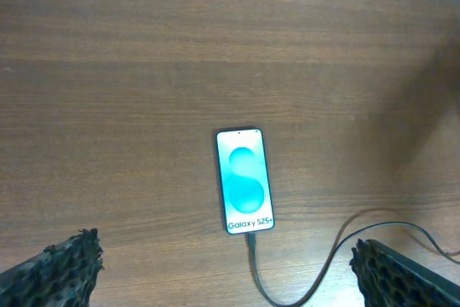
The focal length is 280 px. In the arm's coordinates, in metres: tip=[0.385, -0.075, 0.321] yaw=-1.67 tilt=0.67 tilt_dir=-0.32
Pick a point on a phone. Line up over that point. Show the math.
Phone: pixel (250, 217)
Going straight down, the gripper lands at: (193, 217)
Offset right in the image: about 0.085 m
Offset up in the image: about 0.000 m
Image right, in the arm's axes = (cos(yaw), sin(yaw)) = (cos(-1.67), sin(-1.67)) = (-0.099, -0.995)
Image up, in the arm's axes = (-sin(yaw), cos(yaw)) = (0.995, -0.099)
Move = offset right * image right + offset up * image up = 0.085 * (-0.099, -0.995) + 0.000 * (0.995, -0.099) = (-0.008, -0.085) m
Target = tip + move = (0.385, -0.075) + (-0.008, -0.085) = (0.377, -0.160) m
Distance to move = sqrt((-0.008)^2 + (-0.085)^2) = 0.085 m
Lined up before the move (within 0.02 m)? 0.085 >= 0.02, so no
